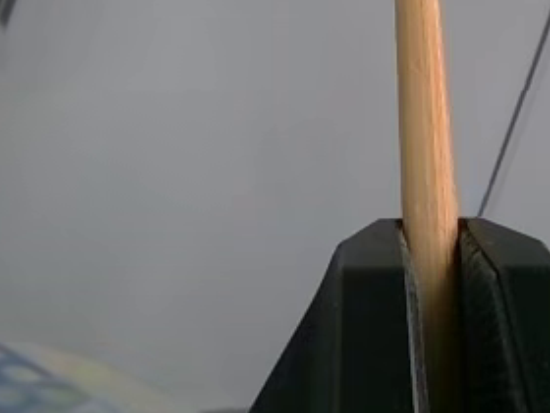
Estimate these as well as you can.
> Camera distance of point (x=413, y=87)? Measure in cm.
Depth: 9.4 centimeters.
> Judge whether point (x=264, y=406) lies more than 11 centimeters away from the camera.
nope
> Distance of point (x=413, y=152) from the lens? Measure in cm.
That's 9.3 centimeters.
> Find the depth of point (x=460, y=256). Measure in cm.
8.8 centimeters.
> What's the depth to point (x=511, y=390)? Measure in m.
Somewhere near 0.064 meters.
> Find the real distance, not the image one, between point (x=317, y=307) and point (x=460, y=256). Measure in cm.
Straight line: 2.4 centimeters.
